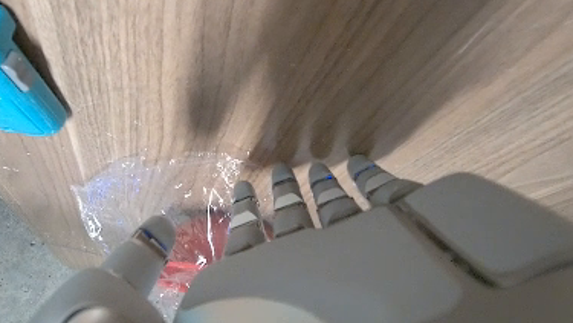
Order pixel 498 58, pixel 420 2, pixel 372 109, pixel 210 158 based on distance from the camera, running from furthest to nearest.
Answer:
pixel 210 158 → pixel 372 109 → pixel 498 58 → pixel 420 2

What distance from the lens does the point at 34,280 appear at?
2.499 feet

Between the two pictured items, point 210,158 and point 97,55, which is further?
point 210,158

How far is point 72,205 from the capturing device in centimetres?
35.9

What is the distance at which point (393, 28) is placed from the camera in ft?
0.432

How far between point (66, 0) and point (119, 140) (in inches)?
4.20

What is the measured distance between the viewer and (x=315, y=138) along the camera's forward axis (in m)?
0.198

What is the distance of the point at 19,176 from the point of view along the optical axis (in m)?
0.302

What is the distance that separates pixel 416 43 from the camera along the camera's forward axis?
0.137m

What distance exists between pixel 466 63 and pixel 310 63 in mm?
61

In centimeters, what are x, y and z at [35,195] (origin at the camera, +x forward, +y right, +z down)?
(34.4, -27.7, 3.4)

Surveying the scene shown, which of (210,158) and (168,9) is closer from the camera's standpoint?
(168,9)

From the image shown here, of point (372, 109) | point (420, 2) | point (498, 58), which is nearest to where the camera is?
point (420, 2)

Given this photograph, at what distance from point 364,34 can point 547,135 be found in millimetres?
110

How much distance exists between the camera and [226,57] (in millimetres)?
149

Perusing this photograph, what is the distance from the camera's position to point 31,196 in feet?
1.152

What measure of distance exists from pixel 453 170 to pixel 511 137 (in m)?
0.038

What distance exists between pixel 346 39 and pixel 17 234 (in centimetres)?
98.1

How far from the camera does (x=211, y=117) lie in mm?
188

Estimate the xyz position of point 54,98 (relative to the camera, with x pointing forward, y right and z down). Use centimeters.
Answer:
(17.6, -13.1, -3.2)

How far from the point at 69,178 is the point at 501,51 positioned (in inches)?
12.61

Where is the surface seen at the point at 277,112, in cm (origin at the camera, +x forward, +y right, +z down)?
(18.1, -0.6, -2.4)

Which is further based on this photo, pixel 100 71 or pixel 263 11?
pixel 100 71
